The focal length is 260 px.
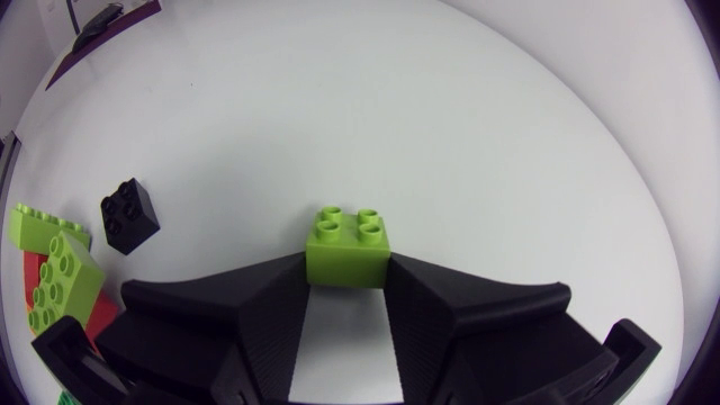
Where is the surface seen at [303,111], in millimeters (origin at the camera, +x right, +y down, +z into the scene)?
(-34, -55, 175)

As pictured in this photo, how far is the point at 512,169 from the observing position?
170 mm

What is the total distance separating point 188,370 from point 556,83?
1.627 ft

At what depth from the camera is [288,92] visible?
0.186m

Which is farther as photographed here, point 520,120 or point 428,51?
point 428,51

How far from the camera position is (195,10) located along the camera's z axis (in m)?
0.306

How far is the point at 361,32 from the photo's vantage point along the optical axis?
0.260 meters

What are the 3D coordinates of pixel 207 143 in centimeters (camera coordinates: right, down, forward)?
(-9.7, -3.1, 15.3)

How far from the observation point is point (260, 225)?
129mm

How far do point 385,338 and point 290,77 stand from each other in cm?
20.0

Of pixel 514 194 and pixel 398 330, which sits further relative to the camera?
pixel 514 194

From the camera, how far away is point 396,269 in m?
0.086

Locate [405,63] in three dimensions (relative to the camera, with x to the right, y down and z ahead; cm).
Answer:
(5.5, -12.5, 22.8)

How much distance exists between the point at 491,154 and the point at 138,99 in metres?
0.320

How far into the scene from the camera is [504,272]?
126 millimetres

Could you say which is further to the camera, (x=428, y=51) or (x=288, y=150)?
(x=428, y=51)

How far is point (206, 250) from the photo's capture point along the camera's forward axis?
11.7 cm

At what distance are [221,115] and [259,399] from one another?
0.590 feet

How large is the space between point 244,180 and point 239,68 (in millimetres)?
129

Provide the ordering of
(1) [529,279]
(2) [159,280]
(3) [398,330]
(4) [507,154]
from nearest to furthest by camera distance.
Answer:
(3) [398,330], (2) [159,280], (1) [529,279], (4) [507,154]

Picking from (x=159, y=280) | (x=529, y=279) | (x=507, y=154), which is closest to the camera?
(x=159, y=280)

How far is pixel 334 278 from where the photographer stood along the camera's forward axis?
0.343 feet

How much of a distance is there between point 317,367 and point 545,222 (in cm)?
17.6
